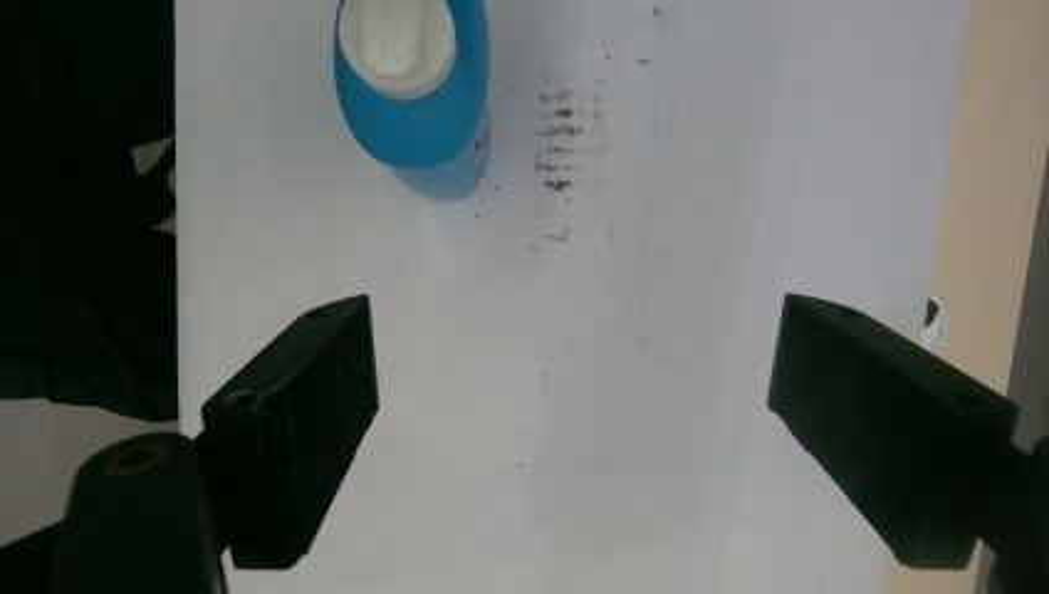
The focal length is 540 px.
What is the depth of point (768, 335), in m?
0.370
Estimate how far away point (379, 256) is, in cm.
34.6
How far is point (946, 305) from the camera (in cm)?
39.8
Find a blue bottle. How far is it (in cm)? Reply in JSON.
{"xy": [409, 43], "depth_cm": 15.0}
